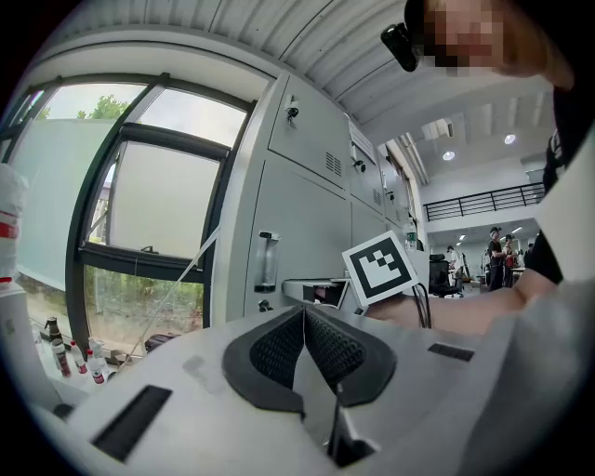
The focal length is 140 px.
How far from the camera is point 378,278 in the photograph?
133 millimetres

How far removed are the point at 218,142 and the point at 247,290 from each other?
45.65 inches

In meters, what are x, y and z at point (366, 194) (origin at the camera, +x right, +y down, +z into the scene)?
(0.257, -0.165, 0.496)

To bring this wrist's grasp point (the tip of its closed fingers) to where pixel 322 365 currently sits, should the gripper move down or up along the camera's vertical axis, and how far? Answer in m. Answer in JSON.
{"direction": "down", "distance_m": 0.031}

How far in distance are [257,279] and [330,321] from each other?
17.8 cm

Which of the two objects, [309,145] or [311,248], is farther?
[309,145]

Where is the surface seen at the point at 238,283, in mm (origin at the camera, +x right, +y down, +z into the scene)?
(-99, 74, 210)

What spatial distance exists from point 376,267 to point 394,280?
0.078 feet

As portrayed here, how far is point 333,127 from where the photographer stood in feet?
1.41

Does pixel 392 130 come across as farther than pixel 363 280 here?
Yes

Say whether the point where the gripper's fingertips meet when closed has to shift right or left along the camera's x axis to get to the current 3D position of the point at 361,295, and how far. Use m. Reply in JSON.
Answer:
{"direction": "right", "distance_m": 0.057}

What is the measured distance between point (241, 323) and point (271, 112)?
41.9 centimetres

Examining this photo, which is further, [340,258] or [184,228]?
[184,228]

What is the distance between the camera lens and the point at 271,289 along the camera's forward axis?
0.791ft

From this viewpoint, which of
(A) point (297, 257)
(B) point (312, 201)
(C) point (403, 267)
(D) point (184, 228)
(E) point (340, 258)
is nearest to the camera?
(C) point (403, 267)

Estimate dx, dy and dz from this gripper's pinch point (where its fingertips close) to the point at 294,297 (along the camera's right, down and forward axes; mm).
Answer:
(-16, 40, 101)

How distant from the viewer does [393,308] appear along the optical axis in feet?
0.44

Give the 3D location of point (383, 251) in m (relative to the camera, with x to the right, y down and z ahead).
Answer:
(0.092, 0.015, 0.141)

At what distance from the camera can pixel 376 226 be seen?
517 millimetres

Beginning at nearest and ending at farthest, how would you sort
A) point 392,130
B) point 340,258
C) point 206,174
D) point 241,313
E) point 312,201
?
point 241,313 < point 312,201 < point 340,258 < point 206,174 < point 392,130

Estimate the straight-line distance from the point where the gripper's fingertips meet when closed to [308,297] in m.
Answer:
0.09

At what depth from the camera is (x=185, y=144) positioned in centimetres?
70.4

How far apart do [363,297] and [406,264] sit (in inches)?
2.24

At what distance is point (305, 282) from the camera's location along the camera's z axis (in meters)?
0.20

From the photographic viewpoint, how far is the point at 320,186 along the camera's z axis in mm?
347

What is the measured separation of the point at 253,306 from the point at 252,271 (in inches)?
2.41

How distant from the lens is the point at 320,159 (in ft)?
1.18
